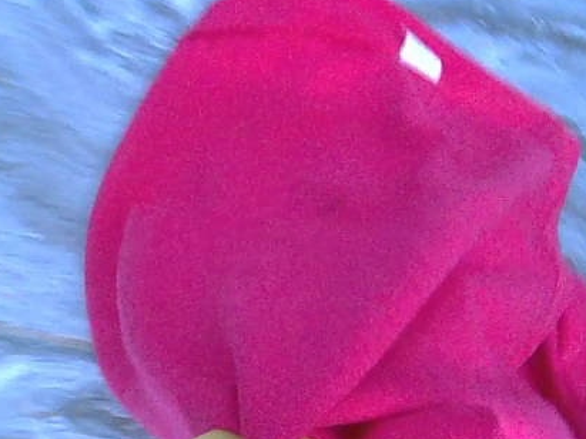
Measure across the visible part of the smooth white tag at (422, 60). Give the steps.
Actual span ~ 3.1 cm
Opposite edges: (402, 43), (440, 76)
Span in the image = sqrt((440 - 402)**2 + (76 - 43)**2) = 50 px
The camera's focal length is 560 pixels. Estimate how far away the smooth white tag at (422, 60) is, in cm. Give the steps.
Distance = focal length * actual span / span in the image = 560 * 3.1 / 50 = 34.7 cm
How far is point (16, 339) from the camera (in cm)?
25.9
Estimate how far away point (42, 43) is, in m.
0.302
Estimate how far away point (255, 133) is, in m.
0.298
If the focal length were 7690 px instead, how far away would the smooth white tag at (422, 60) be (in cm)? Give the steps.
Distance = focal length * actual span / span in the image = 7690 * 3.1 / 50 = 476.8 cm
